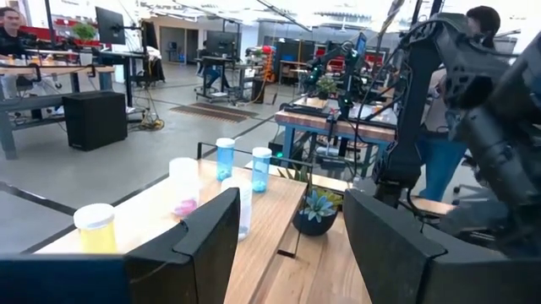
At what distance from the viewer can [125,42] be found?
12.324ft

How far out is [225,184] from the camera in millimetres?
414

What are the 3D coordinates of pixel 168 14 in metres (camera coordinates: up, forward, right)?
(2.553, 4.961, -1.895)

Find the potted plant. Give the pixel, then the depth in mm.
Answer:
(319, 209), 514 mm

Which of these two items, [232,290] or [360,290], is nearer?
[232,290]

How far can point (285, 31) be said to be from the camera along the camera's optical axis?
4.715m

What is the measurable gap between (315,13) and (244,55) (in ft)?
4.831

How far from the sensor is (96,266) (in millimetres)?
34

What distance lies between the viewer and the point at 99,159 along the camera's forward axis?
278.1 cm

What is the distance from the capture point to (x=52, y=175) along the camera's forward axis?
2.359 metres

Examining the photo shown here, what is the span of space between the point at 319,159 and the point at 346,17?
2.664 m

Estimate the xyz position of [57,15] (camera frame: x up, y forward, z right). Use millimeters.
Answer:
(1768, 3446, -2739)

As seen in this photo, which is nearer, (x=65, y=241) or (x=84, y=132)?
(x=65, y=241)

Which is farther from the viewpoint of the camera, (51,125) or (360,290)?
(51,125)

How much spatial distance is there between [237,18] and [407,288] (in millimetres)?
5417

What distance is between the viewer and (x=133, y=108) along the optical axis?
400.7cm

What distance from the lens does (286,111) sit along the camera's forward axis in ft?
6.158

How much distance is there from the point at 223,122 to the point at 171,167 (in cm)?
434.6
